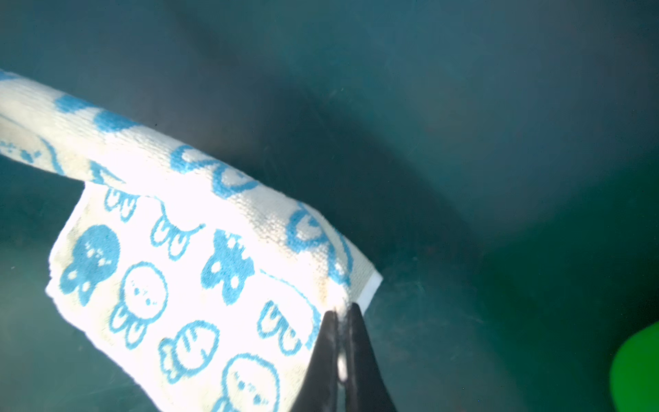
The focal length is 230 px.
Quick check: how far is pixel (274,19) from pixel (307,57)?
1) 4.5 centimeters
2) 7.7 centimeters
3) 2.6 centimeters
4) 1.5 centimeters
1
What's the depth of pixel (513,118) in this frame?
1) 15.1 centimeters
2) 27.6 centimeters
1
Depth check: which is nearer the camera, pixel (274,19) or pixel (506,263)?
1) pixel (506,263)
2) pixel (274,19)
1
How far does pixel (276,119) lie from the point of view of this shot?
1) 76.7 centimeters
2) 18.6 centimeters
3) 37.7 centimeters
2
what's the real distance pixel (530,20) to pixel (257,76)
1) 19.8 centimeters
2) 37.4 centimeters
1
How far would I have to move to get from pixel (276,119) to pixel (513,118) in a straight line?
1) 16.7 centimeters
2) 9.5 centimeters
1
Pixel (307,57) is how far from the camera?
1) 18.3 centimeters
2) 12.0 centimeters
1
